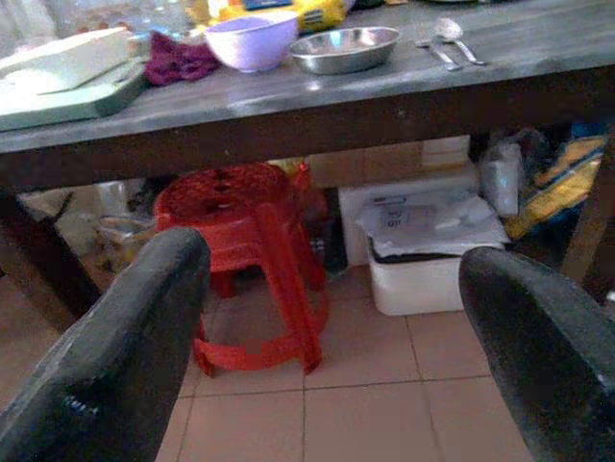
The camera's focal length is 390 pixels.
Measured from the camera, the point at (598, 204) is 0.636 metres away.
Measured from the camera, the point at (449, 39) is 0.535 metres away.
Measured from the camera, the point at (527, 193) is 0.983 metres away.
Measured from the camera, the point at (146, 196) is 1.129 metres away.
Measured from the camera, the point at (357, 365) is 0.961 metres away.
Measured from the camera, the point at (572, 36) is 0.483 metres away.
